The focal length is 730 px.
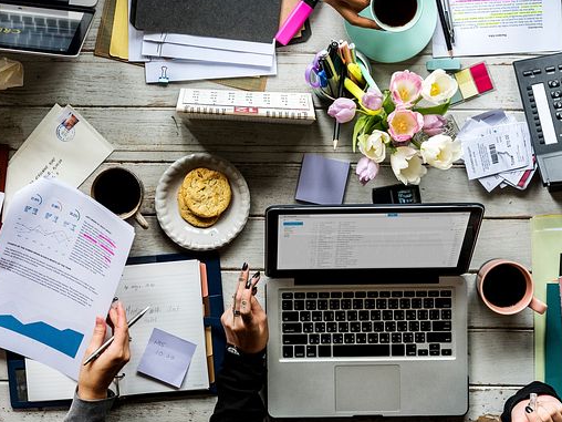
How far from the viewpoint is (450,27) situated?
1423mm

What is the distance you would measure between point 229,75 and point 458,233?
20.2 inches

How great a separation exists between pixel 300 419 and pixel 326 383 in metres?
0.09

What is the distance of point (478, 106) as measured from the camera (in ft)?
4.75

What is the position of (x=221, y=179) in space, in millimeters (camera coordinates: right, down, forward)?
(-115, -60, 1405)

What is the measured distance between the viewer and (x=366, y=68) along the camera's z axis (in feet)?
4.60

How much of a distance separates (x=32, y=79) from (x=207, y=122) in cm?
35

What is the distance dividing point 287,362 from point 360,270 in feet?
0.74

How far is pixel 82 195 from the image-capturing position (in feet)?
4.47

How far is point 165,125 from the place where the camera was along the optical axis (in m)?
1.41

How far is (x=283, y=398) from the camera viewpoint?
56.5 inches

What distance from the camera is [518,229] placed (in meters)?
1.48

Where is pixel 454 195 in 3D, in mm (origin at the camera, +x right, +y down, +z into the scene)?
(334, -32, 1462)

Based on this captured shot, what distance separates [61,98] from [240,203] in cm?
41

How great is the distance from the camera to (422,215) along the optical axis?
4.23 feet

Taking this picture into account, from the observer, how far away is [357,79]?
1369mm

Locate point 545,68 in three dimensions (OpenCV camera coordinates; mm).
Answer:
(502, -274, 1424)

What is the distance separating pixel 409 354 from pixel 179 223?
1.66 ft
